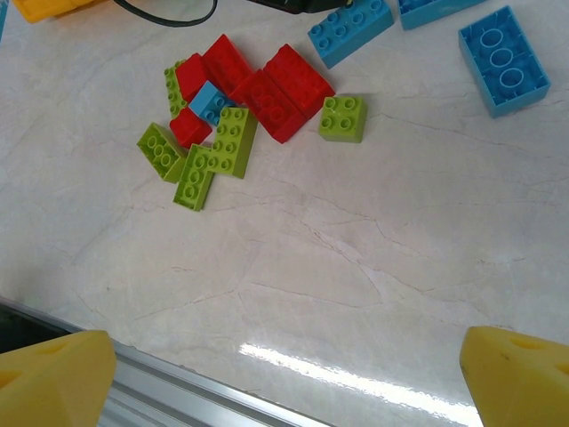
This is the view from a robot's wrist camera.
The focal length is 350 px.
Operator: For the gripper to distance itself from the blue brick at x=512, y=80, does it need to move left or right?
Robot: left
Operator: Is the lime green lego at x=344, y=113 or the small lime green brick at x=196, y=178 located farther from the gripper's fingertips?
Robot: small lime green brick
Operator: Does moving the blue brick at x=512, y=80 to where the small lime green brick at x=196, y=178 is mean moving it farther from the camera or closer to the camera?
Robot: farther
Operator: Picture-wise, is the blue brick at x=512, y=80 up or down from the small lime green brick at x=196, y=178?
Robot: up
